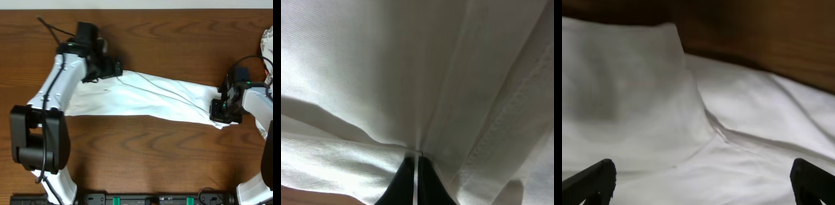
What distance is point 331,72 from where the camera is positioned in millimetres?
85

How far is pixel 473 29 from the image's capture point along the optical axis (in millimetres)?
69

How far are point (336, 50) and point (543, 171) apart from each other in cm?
11.1

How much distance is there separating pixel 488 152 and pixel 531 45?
0.164 feet

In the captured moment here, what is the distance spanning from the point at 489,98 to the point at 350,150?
0.076 meters

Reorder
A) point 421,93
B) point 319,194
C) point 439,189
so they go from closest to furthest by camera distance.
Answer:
point 439,189, point 421,93, point 319,194

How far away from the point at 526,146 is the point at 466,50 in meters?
0.053

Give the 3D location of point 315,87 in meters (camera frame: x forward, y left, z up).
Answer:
(0.091, 0.049, 0.007)

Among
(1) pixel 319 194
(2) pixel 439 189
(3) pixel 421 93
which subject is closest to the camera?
(2) pixel 439 189

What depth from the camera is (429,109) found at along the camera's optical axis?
0.284 ft

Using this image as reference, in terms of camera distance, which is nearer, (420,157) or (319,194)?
(420,157)

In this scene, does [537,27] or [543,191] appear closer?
[537,27]

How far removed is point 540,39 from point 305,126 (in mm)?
118

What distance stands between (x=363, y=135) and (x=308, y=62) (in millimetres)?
44

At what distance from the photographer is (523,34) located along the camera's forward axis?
0.069 m

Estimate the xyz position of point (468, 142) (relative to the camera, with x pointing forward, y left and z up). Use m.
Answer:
(0.090, -0.024, -0.019)

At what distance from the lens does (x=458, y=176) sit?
0.323 feet

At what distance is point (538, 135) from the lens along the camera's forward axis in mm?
84

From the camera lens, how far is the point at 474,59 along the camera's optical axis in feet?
0.244

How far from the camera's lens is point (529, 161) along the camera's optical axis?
0.297 ft

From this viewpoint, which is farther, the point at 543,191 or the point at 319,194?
the point at 319,194

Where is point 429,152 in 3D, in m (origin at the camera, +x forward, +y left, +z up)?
(0.096, -0.006, -0.025)

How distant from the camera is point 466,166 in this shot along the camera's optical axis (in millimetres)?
95
